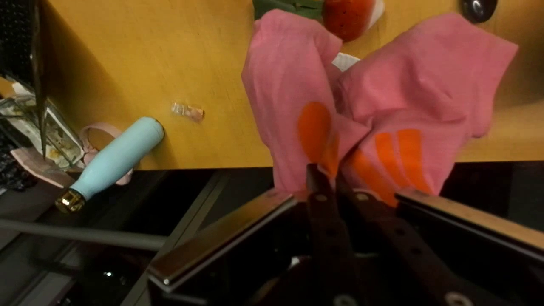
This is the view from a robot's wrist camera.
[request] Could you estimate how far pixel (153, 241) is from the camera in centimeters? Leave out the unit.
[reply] 73.6
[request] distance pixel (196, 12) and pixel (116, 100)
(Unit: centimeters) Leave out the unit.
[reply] 33.7
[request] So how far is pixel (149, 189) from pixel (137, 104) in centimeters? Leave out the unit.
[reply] 124.0
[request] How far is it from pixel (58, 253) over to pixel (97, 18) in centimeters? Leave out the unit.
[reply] 116.7
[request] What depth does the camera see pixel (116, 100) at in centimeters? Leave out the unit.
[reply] 74.0
